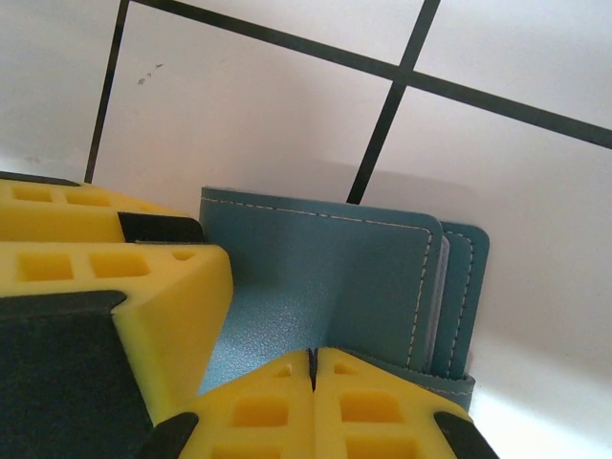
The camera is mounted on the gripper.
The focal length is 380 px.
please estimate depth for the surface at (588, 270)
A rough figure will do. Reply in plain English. It's 4 inches away.
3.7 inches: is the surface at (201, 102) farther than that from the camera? Yes
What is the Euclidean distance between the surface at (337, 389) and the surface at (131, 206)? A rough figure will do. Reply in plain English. 3 inches
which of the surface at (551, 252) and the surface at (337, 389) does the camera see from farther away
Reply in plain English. The surface at (551, 252) is farther.
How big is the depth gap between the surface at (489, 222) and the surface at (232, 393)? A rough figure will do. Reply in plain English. By about 1 inch.
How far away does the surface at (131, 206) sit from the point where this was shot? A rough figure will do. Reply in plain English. About 4 inches.
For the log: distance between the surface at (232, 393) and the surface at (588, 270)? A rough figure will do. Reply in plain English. It's about 3 inches.
